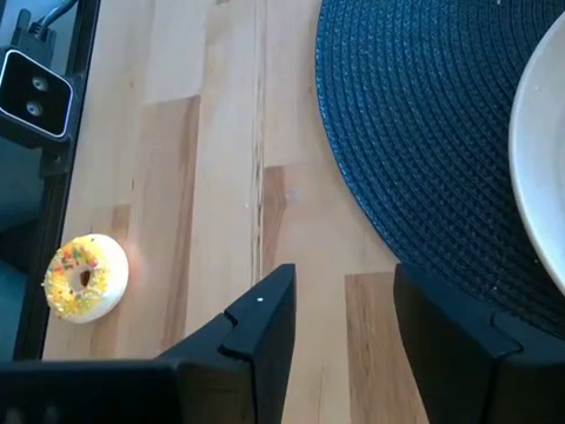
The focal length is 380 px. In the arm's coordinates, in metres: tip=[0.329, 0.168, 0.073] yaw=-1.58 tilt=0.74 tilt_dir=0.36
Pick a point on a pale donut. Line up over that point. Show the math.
Pale donut: at (85, 284)
Spot straight below the gripper: (390, 301)
Error right in the picture ~ -0.167 m
Error up in the picture ~ 0.011 m
Picture right, in the arm's axes = (cos(yaw), sin(yaw)) = (cos(-1.58), sin(-1.58)) = (-0.009, -1.000)
Picture up, in the arm's axes = (-sin(yaw), cos(yaw)) = (1.000, -0.009)
Move = error right * picture right + error up * picture up = -0.167 * (-0.009, -1.000) + 0.011 * (1.000, -0.009) = (0.013, 0.167) m
Goal = tip + move = (0.329, 0.168) + (0.013, 0.167) = (0.342, 0.335) m
Length of the move = sqrt(0.013**2 + 0.167**2) = 0.168 m
Lined up already (within 0.02 m)? 0.168 >= 0.02, so no
